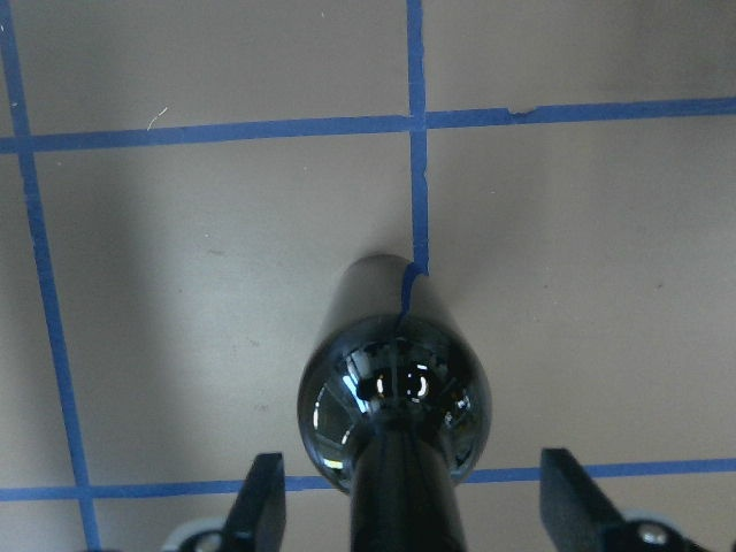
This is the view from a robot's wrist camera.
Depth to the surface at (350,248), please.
33.4 centimeters

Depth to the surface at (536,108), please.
31.5 centimeters

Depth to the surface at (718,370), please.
34.8 centimeters

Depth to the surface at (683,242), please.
33.1 centimeters

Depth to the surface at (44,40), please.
31.0 centimeters

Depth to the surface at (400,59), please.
31.0 centimeters

